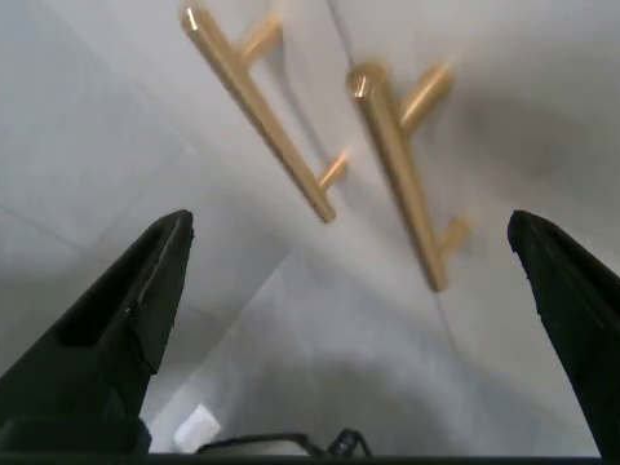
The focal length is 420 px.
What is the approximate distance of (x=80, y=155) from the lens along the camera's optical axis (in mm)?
546

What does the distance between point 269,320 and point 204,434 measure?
0.27 metres

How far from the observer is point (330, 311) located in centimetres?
86.4

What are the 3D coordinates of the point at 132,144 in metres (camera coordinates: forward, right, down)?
(0.580, -0.241, -0.121)

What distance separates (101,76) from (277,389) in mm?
632

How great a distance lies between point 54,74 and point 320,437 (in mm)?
709

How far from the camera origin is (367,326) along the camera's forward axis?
82.2cm

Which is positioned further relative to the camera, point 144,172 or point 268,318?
point 268,318

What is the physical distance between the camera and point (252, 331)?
0.92 metres

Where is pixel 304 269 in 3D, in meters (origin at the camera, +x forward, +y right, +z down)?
(0.923, -0.012, 0.080)

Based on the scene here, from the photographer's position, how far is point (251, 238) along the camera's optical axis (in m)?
0.84

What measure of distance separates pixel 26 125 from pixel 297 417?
65.1 cm

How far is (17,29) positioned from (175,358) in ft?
2.12

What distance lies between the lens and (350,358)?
0.81m

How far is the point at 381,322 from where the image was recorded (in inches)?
32.14

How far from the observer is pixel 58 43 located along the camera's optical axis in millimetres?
468

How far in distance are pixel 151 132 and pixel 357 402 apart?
57.9 cm

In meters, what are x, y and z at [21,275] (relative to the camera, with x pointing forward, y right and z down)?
(0.579, -0.391, 0.059)

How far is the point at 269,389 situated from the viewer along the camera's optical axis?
85.4 centimetres

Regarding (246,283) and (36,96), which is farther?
(246,283)

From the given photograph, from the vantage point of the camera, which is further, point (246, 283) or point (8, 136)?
point (246, 283)
